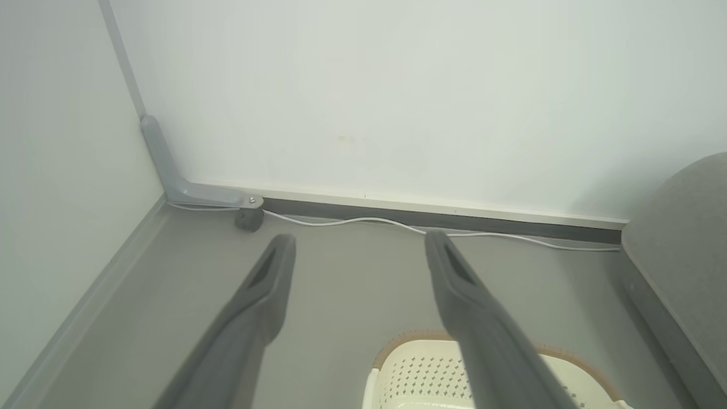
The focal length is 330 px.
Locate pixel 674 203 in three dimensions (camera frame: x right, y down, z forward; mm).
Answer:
(525, -3, 520)

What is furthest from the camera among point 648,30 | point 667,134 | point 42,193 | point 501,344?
point 667,134

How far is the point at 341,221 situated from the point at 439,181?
9.82 inches

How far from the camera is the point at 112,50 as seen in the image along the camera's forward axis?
1.747 ft

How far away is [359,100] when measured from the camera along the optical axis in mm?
613

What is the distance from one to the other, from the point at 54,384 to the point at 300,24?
0.68 m

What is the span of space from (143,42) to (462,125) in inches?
23.41

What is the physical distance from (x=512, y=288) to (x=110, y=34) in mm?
865

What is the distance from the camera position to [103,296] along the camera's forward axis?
1.871ft

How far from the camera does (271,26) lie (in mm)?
541

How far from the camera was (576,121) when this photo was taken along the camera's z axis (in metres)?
0.61

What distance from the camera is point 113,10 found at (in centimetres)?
52.8

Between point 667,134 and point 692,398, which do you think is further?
point 667,134

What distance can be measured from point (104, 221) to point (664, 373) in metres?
1.01

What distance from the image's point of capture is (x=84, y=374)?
0.48m

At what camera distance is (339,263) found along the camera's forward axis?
0.69 m

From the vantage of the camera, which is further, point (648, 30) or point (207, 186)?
point (207, 186)

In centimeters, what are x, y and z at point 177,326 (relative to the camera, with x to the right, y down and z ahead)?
(-32.4, 21.3, 55.4)

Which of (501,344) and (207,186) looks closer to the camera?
(501,344)

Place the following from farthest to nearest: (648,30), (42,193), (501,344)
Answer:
(648,30) > (42,193) > (501,344)

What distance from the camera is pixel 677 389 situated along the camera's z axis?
1.641ft

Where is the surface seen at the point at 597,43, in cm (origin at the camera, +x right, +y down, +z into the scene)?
(38.0, -26.3, 51.7)

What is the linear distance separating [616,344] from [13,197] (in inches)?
38.17
